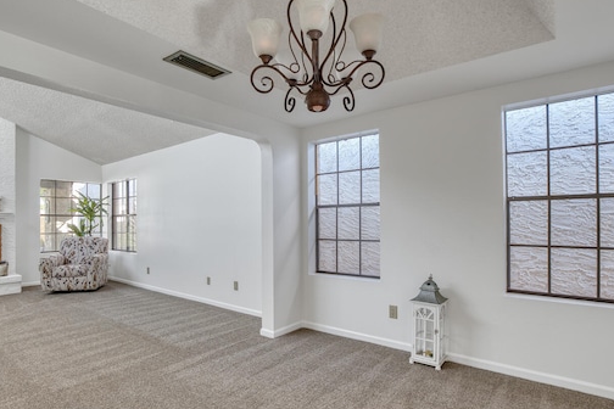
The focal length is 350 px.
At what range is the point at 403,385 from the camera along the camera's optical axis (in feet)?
8.71

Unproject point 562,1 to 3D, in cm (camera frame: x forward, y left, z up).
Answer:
(189, -135, 107)

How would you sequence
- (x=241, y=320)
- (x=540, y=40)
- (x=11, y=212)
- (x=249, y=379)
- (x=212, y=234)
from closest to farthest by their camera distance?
(x=540, y=40) < (x=249, y=379) < (x=241, y=320) < (x=212, y=234) < (x=11, y=212)

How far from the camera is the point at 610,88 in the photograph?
254 cm

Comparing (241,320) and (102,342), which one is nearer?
(102,342)

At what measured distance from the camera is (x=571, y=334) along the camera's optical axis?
2.55 metres

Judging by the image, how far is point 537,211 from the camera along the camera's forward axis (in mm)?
2822

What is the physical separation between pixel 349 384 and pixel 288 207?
204 centimetres

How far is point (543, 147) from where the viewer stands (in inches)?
111

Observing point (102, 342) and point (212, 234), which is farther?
point (212, 234)

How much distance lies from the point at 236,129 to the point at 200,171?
2365 millimetres

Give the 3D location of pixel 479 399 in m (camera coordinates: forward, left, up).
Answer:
(2.42, -1.23, -1.40)

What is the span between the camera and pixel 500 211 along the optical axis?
2.90 meters

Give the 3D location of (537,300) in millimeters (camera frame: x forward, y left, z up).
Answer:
(2703, -1820, -756)

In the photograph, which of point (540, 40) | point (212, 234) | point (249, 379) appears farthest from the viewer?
point (212, 234)

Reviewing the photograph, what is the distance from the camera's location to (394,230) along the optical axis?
351 centimetres

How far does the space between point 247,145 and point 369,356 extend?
3104 millimetres

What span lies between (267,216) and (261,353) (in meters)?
1.44

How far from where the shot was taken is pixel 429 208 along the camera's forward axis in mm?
3277

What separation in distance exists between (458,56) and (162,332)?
399cm

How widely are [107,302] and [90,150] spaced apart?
138 inches

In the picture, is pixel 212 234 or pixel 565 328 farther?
pixel 212 234

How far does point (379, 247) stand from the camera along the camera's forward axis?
369cm
